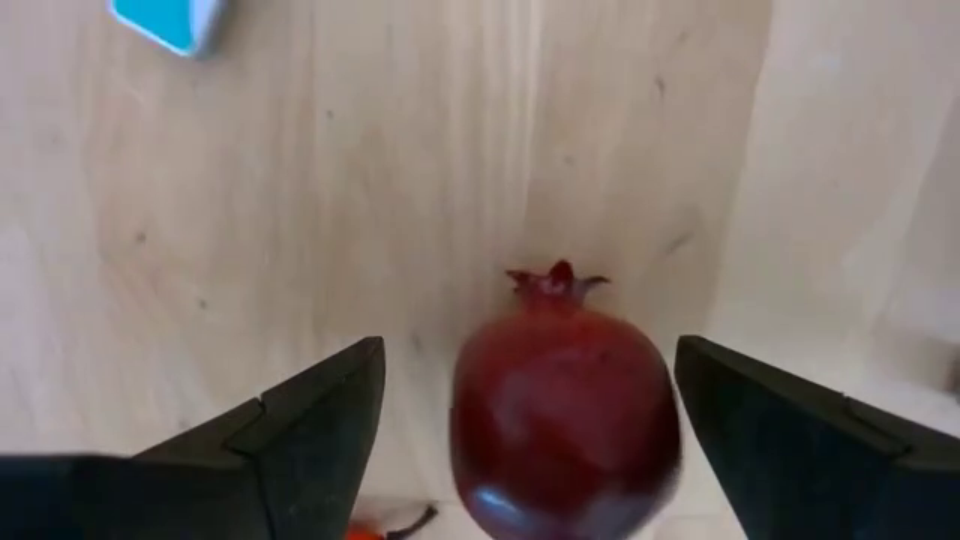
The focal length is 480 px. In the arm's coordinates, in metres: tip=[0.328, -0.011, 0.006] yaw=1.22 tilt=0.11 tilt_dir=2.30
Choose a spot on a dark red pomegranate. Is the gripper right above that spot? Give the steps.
Dark red pomegranate: at (560, 405)
Where the gripper would land: (529, 354)
Error right in the picture: about 0.002 m
Error up in the picture: about 0.002 m
Picture right, in the arm's axes = (cos(yaw), sin(yaw)) = (cos(1.22), sin(1.22)) = (0.344, 0.939)
Picture up, in the arm's axes = (-sin(yaw), cos(yaw)) = (-0.939, 0.344)
Move = error right * picture right + error up * picture up = 0.002 * (0.344, 0.939) + 0.002 * (-0.939, 0.344) = (-0.001, 0.003) m
New position = tip + move = (0.328, -0.011) + (-0.001, 0.003) = (0.327, -0.008) m
Length of the move = sqrt((-0.001)^2 + 0.003^2) = 0.003 m
Lined up (within 0.02 m)? 0.003 < 0.02, so yes
